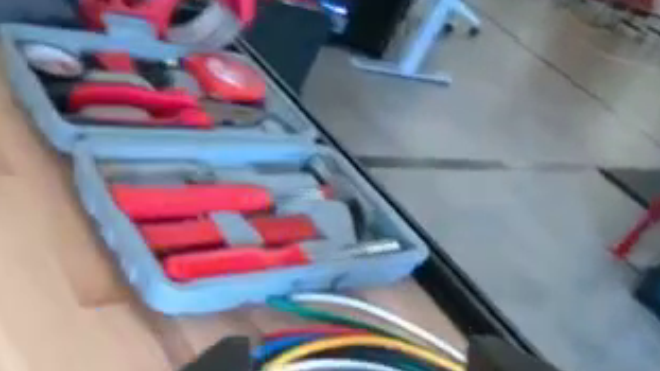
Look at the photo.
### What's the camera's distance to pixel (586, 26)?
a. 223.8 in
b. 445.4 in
a. 223.8 in

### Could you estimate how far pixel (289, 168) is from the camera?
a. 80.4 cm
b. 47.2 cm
b. 47.2 cm

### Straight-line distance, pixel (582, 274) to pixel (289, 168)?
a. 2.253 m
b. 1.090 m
a. 2.253 m

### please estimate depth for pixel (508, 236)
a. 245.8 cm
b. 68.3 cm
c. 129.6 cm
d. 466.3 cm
a. 245.8 cm

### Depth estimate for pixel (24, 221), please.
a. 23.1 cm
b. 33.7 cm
b. 33.7 cm

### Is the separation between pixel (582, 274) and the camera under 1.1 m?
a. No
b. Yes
a. No

